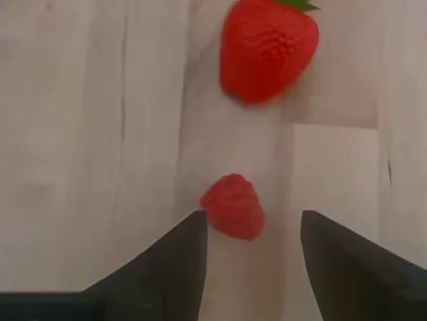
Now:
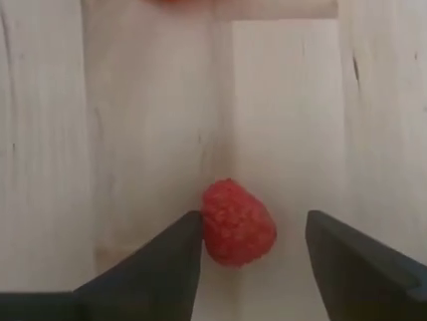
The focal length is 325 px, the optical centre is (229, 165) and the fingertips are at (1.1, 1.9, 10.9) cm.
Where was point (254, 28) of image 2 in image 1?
[311, 130]
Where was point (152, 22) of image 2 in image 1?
[234, 117]
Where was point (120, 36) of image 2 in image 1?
[209, 125]
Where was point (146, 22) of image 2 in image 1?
[230, 117]
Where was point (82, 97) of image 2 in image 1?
[174, 165]
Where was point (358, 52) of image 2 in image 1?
[392, 157]
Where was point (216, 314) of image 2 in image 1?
out of view
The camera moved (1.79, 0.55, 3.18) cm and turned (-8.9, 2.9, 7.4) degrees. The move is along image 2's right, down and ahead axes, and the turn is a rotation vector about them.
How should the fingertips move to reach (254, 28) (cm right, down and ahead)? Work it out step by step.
Same point in image 1: (311, 130)
Lens distortion: small
With the camera's turn undone = (311, 130) rotated by (8.9, -2.9, -7.4) degrees = (287, 69)
Disparity in y = 69 − 28 = 41 px
Pixels from centre = 69 − 165 = -96 px
Depth = (focal length × move down − pixels from centre × move ahead) / disparity = (325 × 0.55 − (-96) × 3.18) / 41 = (178.75 − (-305.28)) / 41 = 484.03 / 41 = 11.8 cm
Right of the camera = (x − centre x) × depth / focal length = (254 − 229) × 11.8 / 325 = 0.9 cm
Down from the camera = (y − centre y) × depth / focal length = (28 − 165) × 11.8 / 325 = -5.0 cm
From the fingertips = (right, down, depth) − fingertips = (0.9, -5.0, 11.8) − (1.1, 1.9, 10.9) = (-0.2, -6.9, 0.9) cm
Between the fingers? no
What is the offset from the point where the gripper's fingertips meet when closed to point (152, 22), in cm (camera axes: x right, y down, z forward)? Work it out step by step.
Same point in image 1: (234, 117)
Lens distortion: small
With the camera's turn undone = (234, 117) rotated by (8.9, -2.9, -7.4) degrees = (208, 65)
Disparity in x = 208 − 152 = 56 px
Pixels from centre = 208 − 229 = -21 px
Depth = (focal length × move right − pixels from centre × move ahead) / disparity = (325 × 1.79 − (-21) × 3.18) / 56 = (581.75 − (-66.78)) / 56 = 648.53 / 56 = 11.6 cm
Right of the camera = (x − centre x) × depth / focal length = (152 − 229) × 11.6 / 325 = -2.7 cm
Down from the camera = (y − centre y) × depth / focal length = (22 − 165) × 11.6 / 325 = -5.1 cm
From the fingertips = (right, down, depth) − fingertips = (-2.7, -5.1, 11.6) − (1.1, 1.9, 10.9) = (-3.8, -7.0, 0.7) cm
Between the fingers? no
